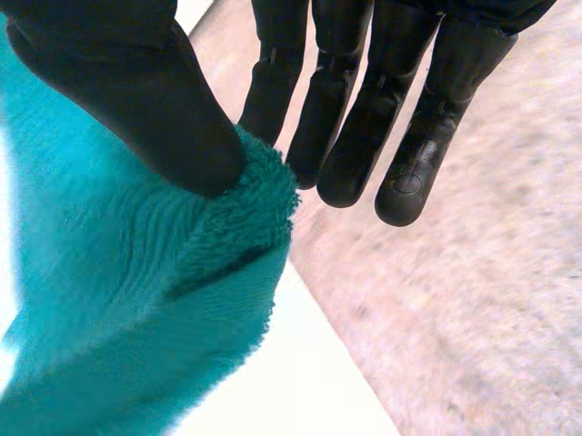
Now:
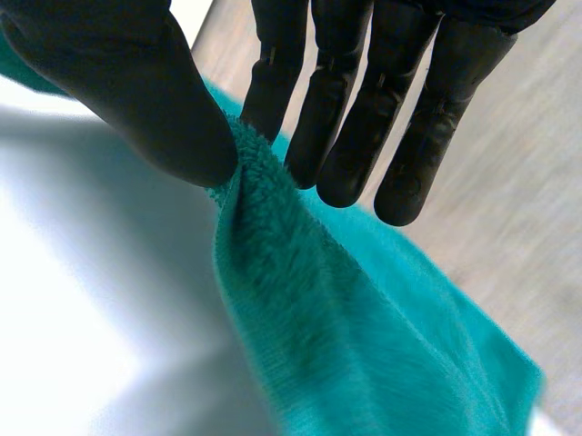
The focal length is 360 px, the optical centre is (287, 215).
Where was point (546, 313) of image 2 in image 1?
[425, 354]
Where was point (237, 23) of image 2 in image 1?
[229, 33]
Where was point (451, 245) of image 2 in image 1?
[365, 281]
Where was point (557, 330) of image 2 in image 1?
[430, 369]
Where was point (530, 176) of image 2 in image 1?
[438, 238]
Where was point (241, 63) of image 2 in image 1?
[224, 71]
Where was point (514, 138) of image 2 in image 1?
[433, 203]
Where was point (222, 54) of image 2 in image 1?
[209, 58]
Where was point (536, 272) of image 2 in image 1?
[425, 318]
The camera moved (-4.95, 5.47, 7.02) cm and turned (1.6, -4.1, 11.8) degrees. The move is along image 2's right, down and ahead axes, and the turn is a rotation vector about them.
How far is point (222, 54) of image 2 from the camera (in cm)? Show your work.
Match in image 1: (209, 58)
Lens distortion: small
Corrected for the turn = (209, 58) rotated by (-1.6, 4.1, -11.8) degrees = (208, 88)
Parallax in y = 88 - 54 = 34 px
Pixels from centre = 88 - 215 = -127 px
Depth = (focal length * move down - pixels from centre * move ahead) / parallax = (360 * 5.47 - (-127) * 7.02) / 34 = (1969.2 - (-891.54)) / 34 = 2860.74 / 34 = 84.1 cm
